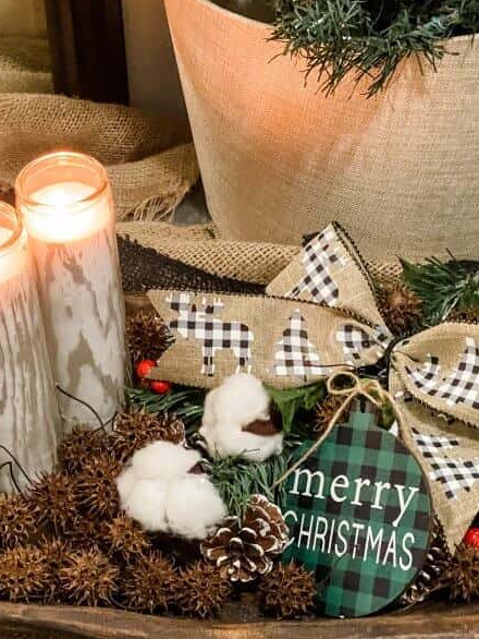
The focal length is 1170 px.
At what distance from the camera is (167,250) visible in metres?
0.85

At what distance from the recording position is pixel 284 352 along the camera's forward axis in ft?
2.26

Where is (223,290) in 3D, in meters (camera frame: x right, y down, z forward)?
(-0.01, -0.02, 0.82)

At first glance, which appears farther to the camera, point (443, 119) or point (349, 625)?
point (443, 119)

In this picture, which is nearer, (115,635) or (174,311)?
(115,635)

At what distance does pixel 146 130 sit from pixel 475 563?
53 centimetres

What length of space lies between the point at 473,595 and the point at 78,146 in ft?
1.77

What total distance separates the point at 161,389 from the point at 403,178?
21 cm

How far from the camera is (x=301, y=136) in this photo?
77cm

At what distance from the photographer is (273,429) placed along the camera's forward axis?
25.8 inches

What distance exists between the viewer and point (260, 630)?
58cm

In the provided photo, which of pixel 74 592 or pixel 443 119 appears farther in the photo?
pixel 443 119

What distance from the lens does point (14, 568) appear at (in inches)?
23.6

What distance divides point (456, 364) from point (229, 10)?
1.00 ft

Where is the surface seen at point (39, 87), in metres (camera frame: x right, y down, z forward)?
(-0.17, -0.20, 0.98)

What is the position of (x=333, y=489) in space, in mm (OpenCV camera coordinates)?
(50, 91, 636)

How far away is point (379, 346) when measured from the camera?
0.69 m

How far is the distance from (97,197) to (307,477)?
0.62 feet

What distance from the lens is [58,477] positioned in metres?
0.65

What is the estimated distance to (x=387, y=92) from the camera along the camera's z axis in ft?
2.37

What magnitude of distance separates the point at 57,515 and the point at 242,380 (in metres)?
0.13
